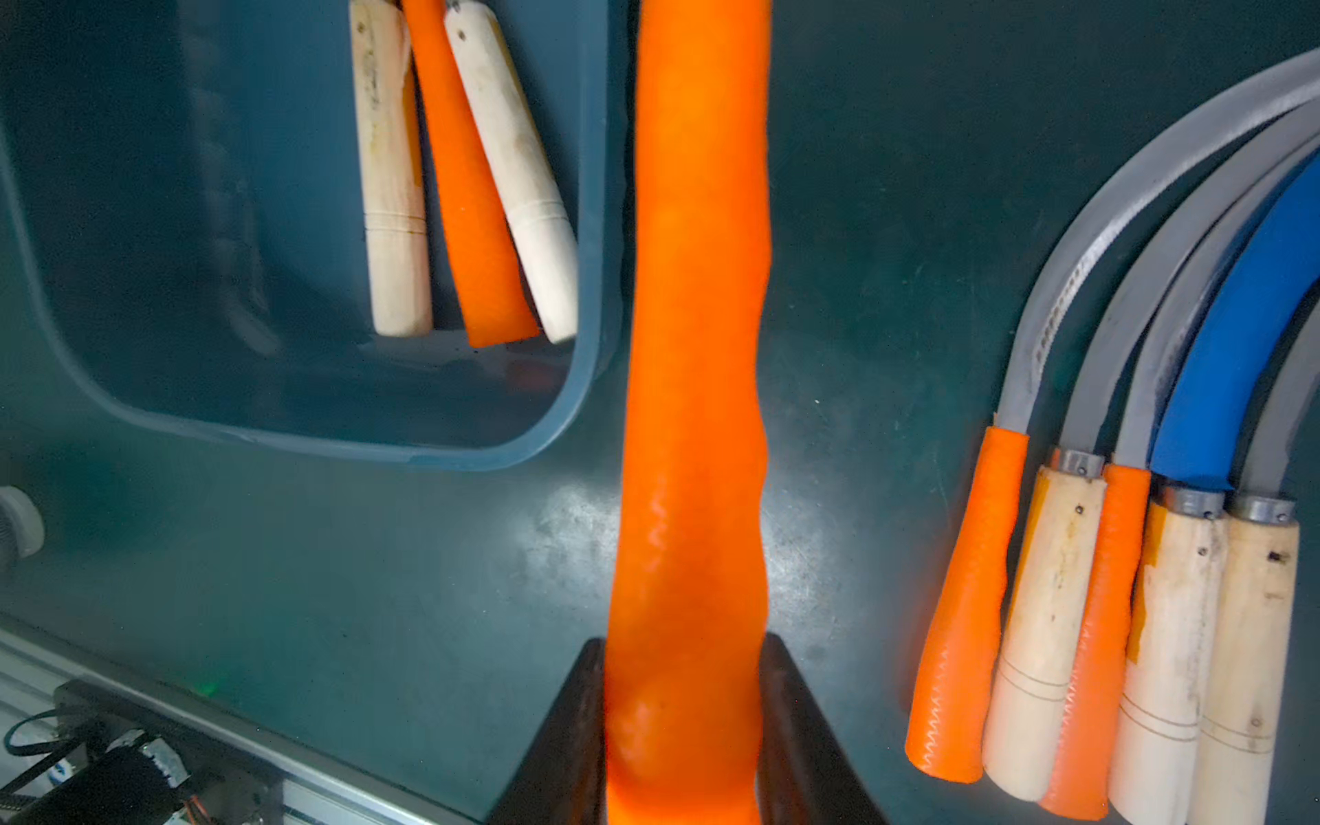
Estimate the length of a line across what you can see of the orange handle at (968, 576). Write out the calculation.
Actual span: about 14.2 cm
Edges: (941, 778), (989, 427)
Span in the image = sqrt((989 - 941)^2 + (778 - 427)^2) = 354 px
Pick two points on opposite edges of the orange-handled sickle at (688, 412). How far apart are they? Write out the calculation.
Actual span: about 2.4 cm
Edges: (627, 410), (759, 415)
Span in the image = sqrt((759 - 627)^2 + (415 - 410)^2) = 132 px
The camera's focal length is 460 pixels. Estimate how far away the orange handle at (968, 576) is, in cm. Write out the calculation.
Depth = focal length * actual span / span in the image = 460 * 14.2 / 354 = 18.5 cm
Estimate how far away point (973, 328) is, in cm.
18.6
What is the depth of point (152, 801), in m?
0.316
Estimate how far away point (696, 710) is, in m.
0.073
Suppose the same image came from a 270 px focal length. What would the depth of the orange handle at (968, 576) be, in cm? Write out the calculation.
Depth = focal length * actual span / span in the image = 270 * 14.2 / 354 = 10.8 cm
